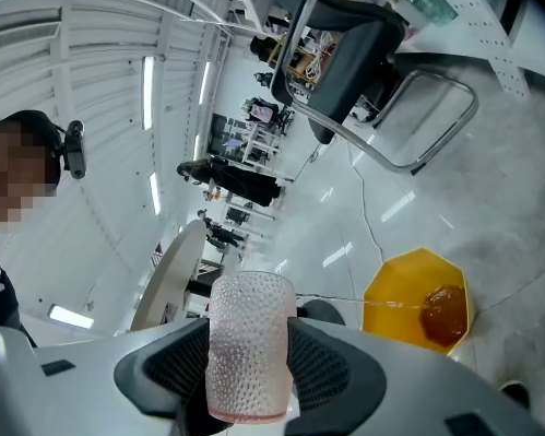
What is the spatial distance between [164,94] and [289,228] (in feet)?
13.03

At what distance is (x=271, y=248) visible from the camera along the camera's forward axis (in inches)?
82.95

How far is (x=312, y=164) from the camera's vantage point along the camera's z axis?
5.610ft

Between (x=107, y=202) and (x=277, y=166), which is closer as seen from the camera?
(x=107, y=202)

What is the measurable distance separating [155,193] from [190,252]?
367.6 cm

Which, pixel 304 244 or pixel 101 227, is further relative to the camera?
pixel 101 227

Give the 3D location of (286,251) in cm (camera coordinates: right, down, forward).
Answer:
(14.3, 32.9, 160.0)

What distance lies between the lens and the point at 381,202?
0.72m

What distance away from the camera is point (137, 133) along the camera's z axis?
2.47 meters

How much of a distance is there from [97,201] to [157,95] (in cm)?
234.7

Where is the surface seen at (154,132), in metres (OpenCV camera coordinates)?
(-2.534, -1.988, 2.951)

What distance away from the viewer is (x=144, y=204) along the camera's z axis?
354.9cm

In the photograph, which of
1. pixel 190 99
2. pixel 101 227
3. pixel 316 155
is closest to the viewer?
pixel 316 155

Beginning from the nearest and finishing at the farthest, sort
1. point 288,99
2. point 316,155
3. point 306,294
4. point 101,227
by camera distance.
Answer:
point 288,99
point 306,294
point 316,155
point 101,227

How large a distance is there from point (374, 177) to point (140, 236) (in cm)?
502.6

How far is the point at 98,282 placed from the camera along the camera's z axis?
211.0 centimetres

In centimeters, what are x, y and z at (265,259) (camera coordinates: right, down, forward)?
(-8.3, 55.7, 217.4)

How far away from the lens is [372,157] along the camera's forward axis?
0.57m

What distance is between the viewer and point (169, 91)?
2920 millimetres

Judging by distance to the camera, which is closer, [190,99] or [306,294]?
[306,294]

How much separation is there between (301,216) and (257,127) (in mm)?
3545

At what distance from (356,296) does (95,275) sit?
13.499 ft

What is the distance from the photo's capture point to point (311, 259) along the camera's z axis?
1139mm
